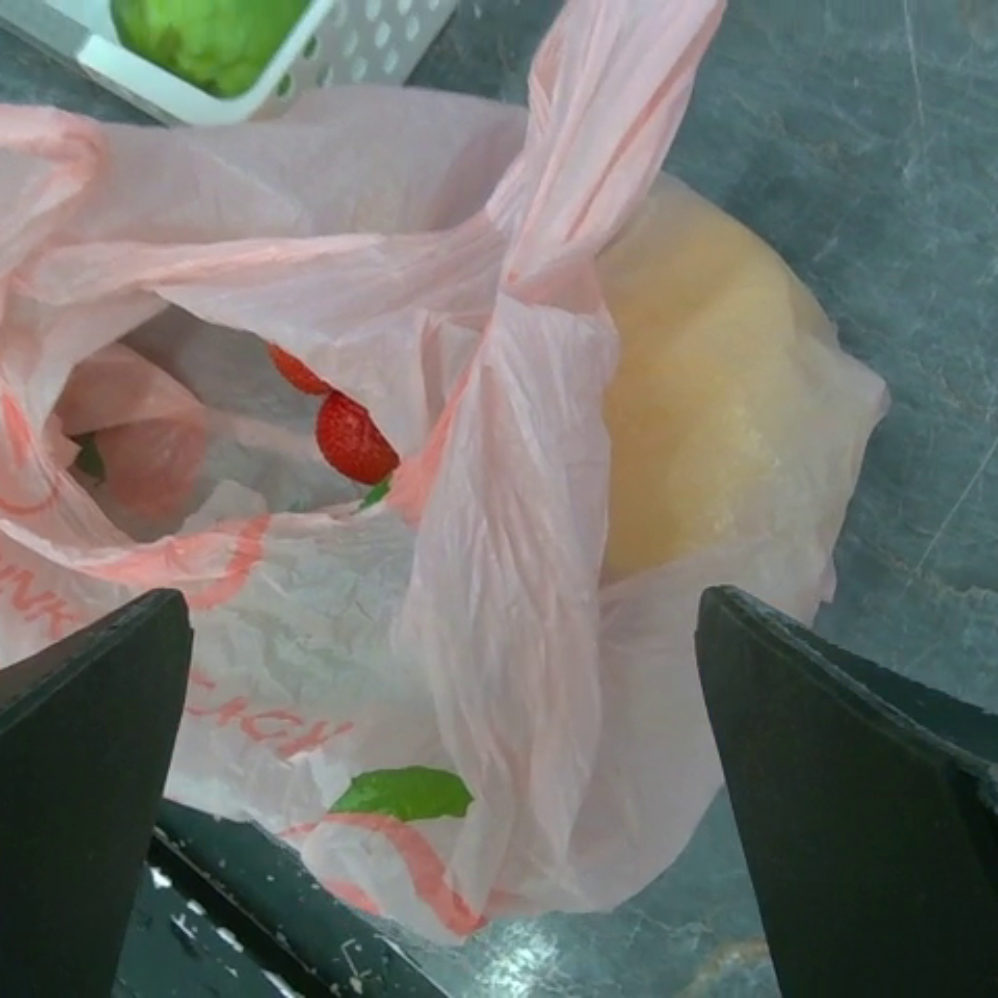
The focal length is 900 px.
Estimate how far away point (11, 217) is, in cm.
22.7
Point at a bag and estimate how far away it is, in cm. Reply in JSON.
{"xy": [17, 323], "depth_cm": 27.1}
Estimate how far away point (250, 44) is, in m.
0.298
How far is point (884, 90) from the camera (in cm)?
32.4
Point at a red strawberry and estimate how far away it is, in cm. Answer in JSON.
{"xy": [360, 456], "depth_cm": 28.7}
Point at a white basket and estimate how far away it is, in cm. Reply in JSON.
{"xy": [360, 40], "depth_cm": 30.2}
